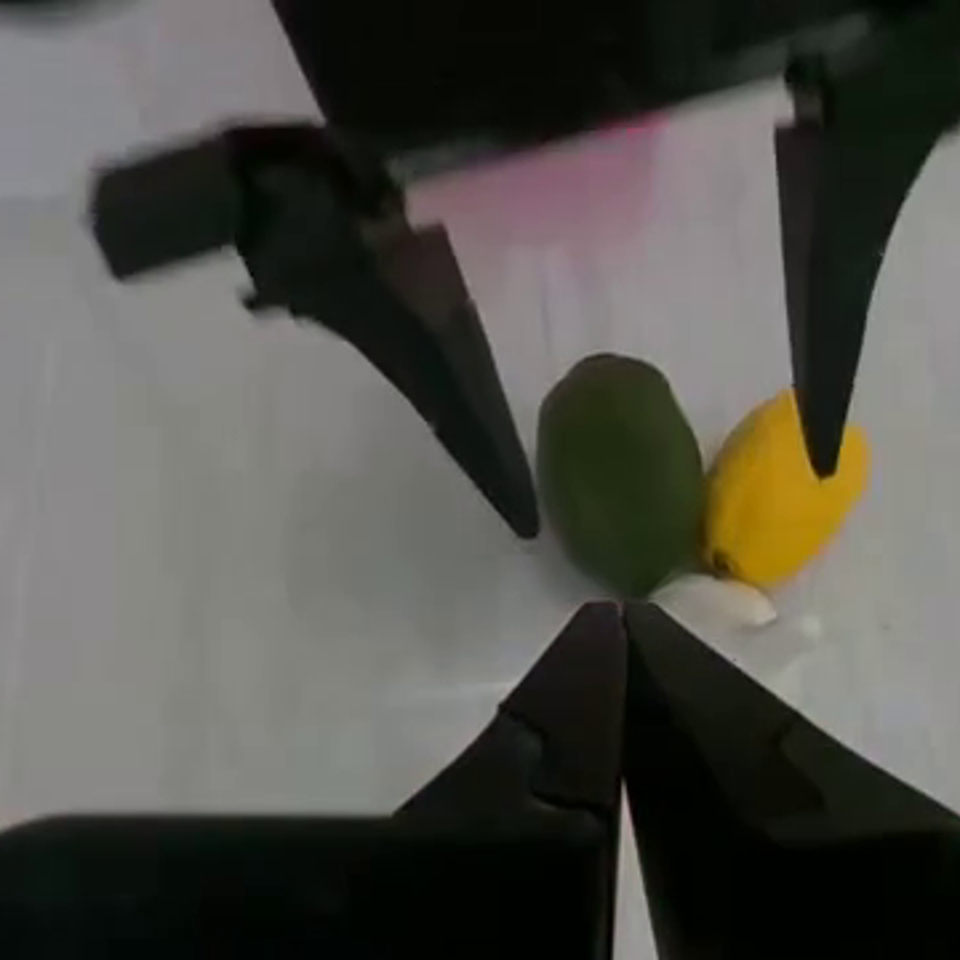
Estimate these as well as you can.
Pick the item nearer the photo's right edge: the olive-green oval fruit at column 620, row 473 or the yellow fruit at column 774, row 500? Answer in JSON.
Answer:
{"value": "the yellow fruit"}
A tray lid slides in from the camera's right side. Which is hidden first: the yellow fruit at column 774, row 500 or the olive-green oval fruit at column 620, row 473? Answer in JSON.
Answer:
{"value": "the yellow fruit"}
